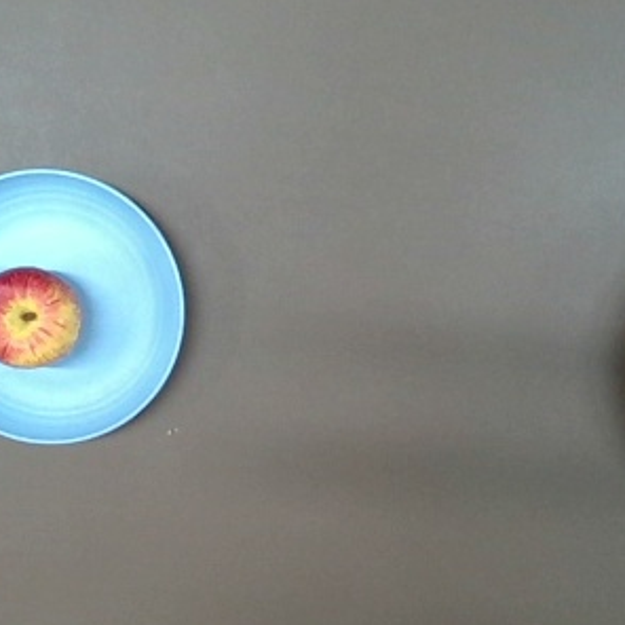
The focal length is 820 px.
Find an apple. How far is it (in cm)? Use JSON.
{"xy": [24, 313], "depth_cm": 55.2}
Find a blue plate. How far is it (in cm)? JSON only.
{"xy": [49, 218], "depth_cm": 59.8}
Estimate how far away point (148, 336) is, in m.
0.607
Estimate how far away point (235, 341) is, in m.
0.622
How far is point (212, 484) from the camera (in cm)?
64.1
